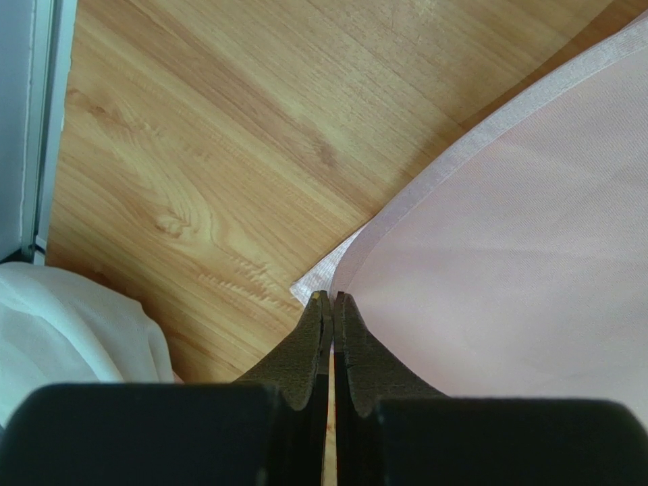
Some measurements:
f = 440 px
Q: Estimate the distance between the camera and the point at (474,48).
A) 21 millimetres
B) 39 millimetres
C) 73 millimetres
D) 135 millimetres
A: D
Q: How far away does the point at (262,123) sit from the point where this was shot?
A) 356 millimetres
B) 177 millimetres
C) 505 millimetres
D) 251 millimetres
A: B
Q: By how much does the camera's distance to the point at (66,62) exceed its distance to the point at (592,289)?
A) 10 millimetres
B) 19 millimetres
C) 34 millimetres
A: C
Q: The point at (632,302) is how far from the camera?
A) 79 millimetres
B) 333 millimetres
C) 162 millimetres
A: C
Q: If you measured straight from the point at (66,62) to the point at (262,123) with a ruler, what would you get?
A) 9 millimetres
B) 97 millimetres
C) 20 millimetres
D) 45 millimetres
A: B
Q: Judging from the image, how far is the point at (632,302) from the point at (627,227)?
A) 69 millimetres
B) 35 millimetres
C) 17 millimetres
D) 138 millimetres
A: B
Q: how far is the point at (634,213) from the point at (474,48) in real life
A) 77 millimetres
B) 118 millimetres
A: A
